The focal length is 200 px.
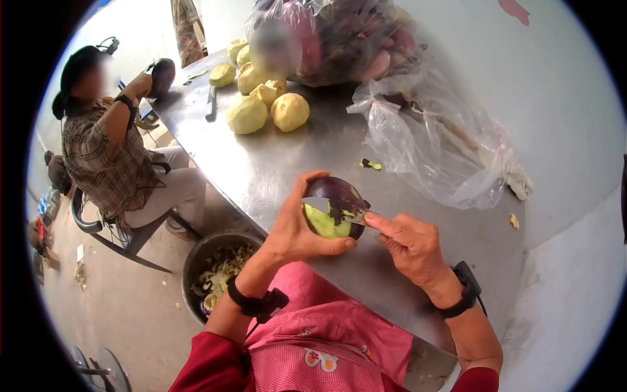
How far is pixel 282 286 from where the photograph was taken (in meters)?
0.447

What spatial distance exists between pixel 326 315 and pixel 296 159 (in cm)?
36.8

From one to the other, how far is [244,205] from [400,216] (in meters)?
0.254

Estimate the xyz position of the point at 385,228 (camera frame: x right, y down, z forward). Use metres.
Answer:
(0.064, 0.034, 0.233)

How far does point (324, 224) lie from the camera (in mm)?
242

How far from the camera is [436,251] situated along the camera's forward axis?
22.0 cm

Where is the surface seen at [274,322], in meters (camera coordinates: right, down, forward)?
(-0.130, 0.276, 0.380)

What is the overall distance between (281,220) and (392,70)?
469 mm

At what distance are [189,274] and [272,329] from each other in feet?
2.510

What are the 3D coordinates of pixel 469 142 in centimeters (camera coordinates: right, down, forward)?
(41.8, -17.5, 48.8)

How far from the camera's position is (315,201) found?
22.6 cm

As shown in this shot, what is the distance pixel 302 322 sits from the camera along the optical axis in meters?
0.389

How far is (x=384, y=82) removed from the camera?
41.1 centimetres

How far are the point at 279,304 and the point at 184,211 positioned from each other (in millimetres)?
803

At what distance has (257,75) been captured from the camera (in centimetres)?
45.7

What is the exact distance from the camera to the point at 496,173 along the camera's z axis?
38.9cm

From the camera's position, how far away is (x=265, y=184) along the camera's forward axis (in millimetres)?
352

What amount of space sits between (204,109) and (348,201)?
0.517 m
